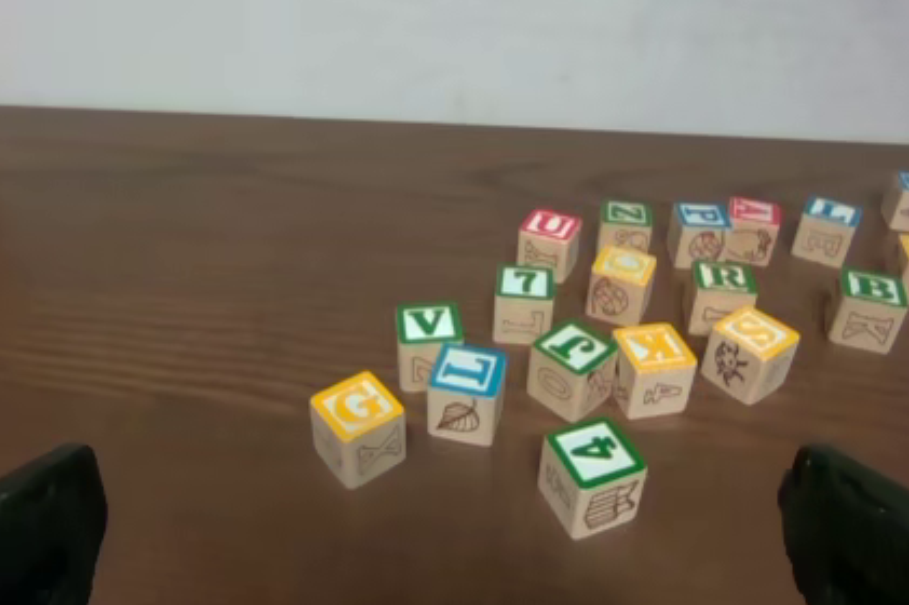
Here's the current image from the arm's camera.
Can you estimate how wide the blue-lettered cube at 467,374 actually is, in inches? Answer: about 1.3 in
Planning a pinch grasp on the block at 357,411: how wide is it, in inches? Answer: about 1.6 in
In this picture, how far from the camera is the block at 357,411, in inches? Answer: about 11.4 in
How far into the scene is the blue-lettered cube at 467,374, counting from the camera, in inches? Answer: about 12.1 in
